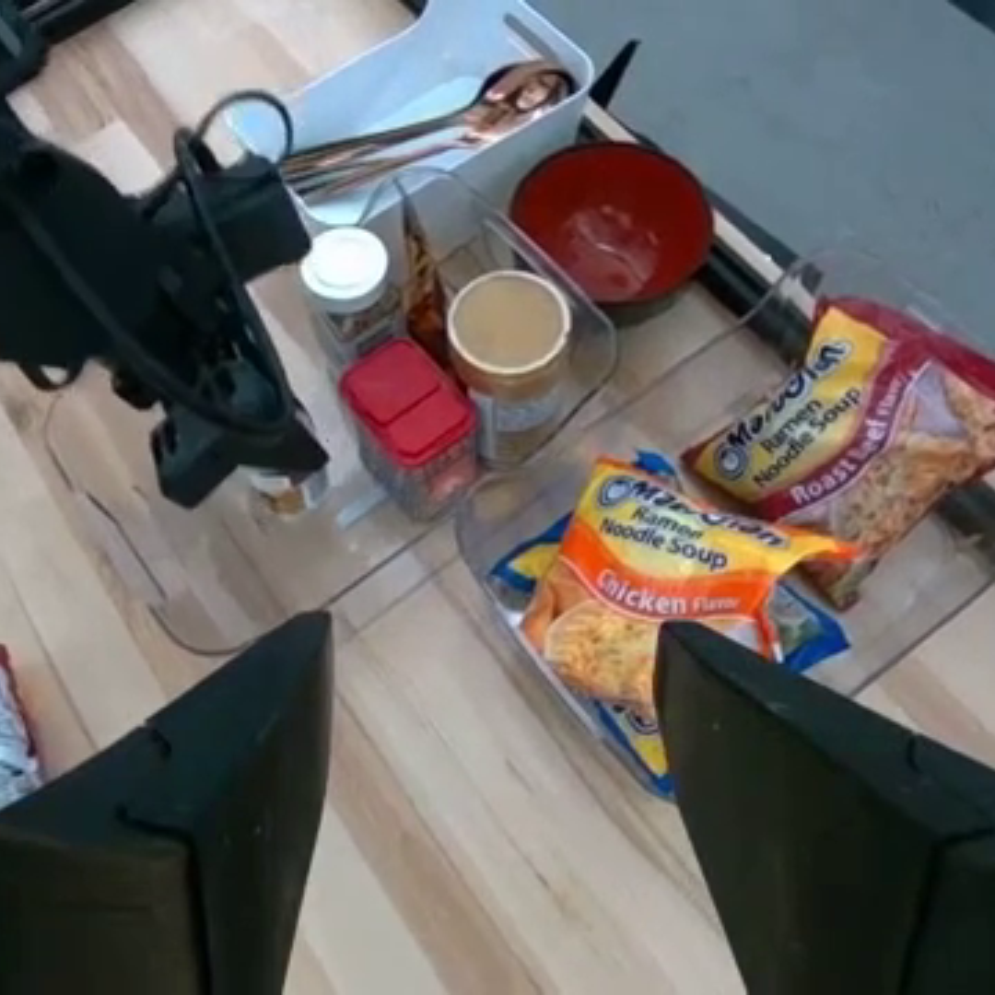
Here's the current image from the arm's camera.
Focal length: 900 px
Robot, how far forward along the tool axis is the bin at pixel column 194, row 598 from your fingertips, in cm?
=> Approx. 36.4 centimeters.
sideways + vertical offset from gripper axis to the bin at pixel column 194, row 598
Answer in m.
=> Left by 0.137 meters / down by 0.175 meters.
